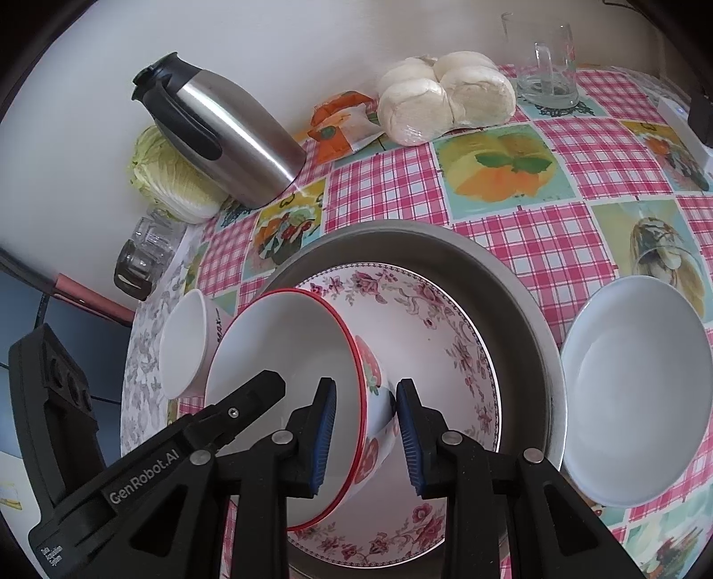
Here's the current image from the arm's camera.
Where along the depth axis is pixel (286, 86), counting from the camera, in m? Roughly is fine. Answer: 0.33 m
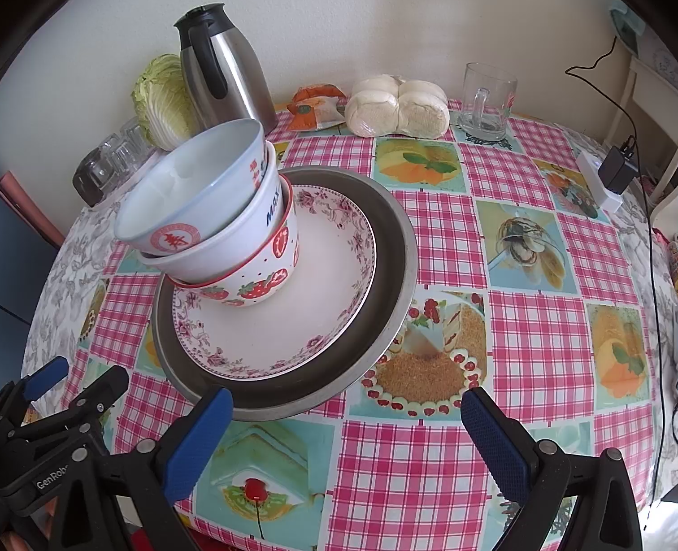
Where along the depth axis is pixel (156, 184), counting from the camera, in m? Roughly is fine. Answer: 0.17 m
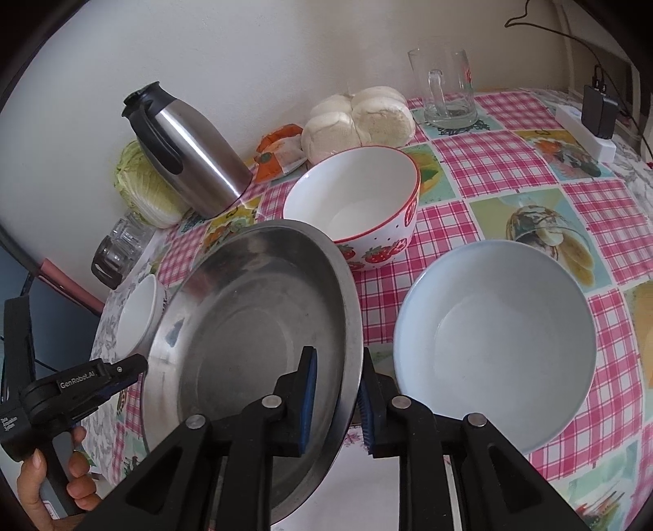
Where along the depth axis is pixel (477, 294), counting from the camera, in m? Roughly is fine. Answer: 0.14 m
